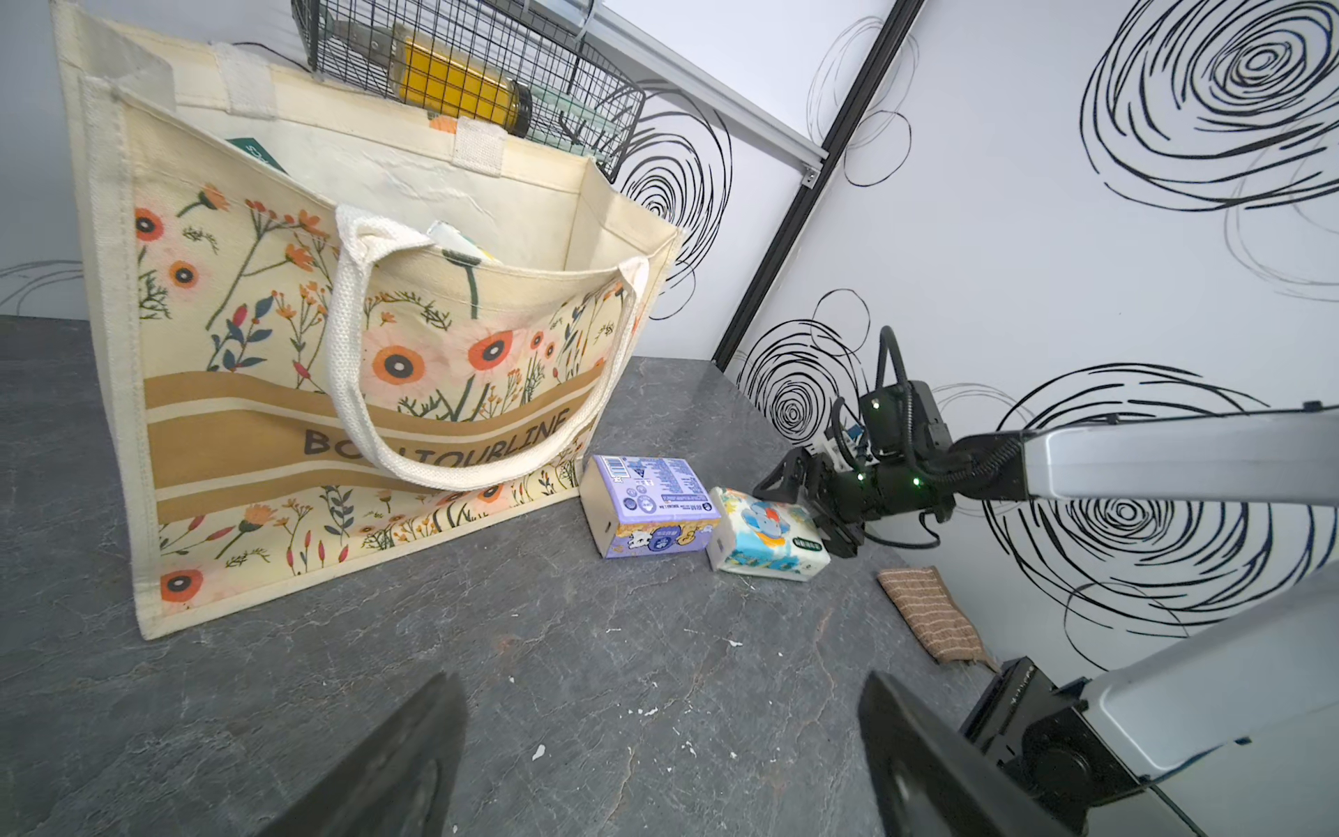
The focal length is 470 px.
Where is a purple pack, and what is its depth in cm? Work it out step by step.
Pixel: (648, 507)
Edge pixels: (584, 508), (710, 500)
Span in the image = √((710 - 584)² + (508 - 500)²) = 126 px
Real span ≈ 14.4 cm
Distance = focal length · real span / span in the image = 470 · 14.4 / 126 = 53.7 cm
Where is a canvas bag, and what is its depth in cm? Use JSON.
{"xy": [356, 379], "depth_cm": 22.5}
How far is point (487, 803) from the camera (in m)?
0.31
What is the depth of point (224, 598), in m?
0.33
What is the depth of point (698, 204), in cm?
80.7
